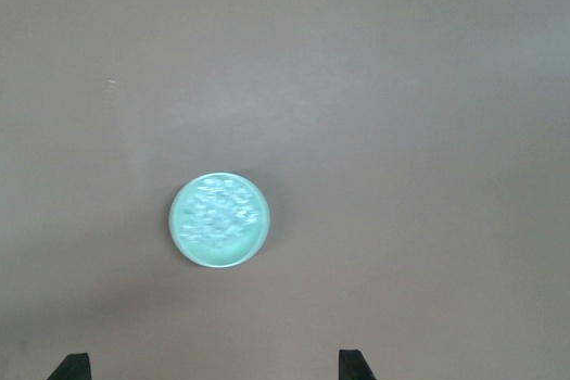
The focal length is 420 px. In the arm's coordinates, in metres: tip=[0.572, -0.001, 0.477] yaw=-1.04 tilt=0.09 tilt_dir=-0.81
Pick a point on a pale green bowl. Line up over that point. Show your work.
Pale green bowl: at (237, 250)
Going straight down, the gripper lands at: (205, 218)
Gap right in the picture ~ 0.044 m
Gap up in the picture ~ -0.047 m
Picture right, in the arm's axes = (cos(yaw), sin(yaw)) = (cos(-1.04), sin(-1.04)) = (0.506, -0.862)
Picture up, in the arm's axes = (-sin(yaw), cos(yaw)) = (0.862, 0.506)
Move = gap right * picture right + gap up * picture up = 0.044 * (0.506, -0.862) + (-0.047) * (0.862, 0.506) = (-0.018, -0.062) m
Target = tip + move = (0.572, -0.001) + (-0.018, -0.062) = (0.554, -0.063) m
Distance to move = sqrt((-0.018)**2 + (-0.062)**2) = 0.065 m
Lined up before the move (within 0.02 m)? 0.065 >= 0.02, so no
